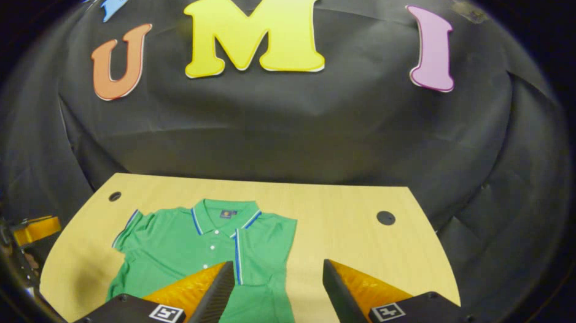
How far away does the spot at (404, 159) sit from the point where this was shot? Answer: 51.7 cm
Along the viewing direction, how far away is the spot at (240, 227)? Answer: 41.7 cm
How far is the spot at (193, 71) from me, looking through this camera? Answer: 42.2 cm
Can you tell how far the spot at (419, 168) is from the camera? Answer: 52.7 cm
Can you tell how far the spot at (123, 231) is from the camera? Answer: 34.7 cm
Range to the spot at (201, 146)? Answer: 54.1 cm
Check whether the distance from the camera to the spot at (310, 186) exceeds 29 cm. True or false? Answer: true
